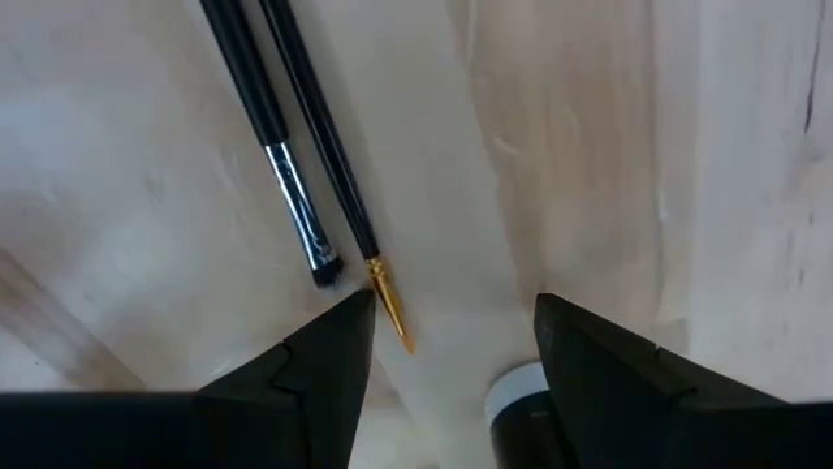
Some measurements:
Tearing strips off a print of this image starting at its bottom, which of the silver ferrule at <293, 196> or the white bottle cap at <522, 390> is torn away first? The white bottle cap
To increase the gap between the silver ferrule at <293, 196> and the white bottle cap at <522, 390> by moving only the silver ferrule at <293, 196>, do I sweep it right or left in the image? Left
